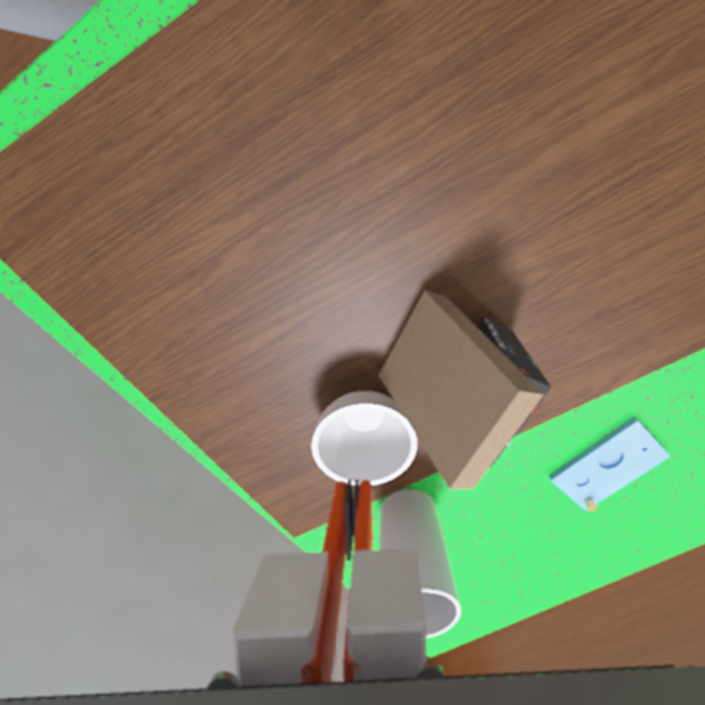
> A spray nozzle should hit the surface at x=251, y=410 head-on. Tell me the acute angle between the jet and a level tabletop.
90 degrees
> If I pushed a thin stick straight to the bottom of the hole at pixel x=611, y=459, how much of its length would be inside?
0.005 m
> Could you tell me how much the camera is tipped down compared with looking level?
61 degrees
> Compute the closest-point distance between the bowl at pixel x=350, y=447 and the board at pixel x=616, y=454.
0.181 m
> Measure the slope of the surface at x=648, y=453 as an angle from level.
0 degrees
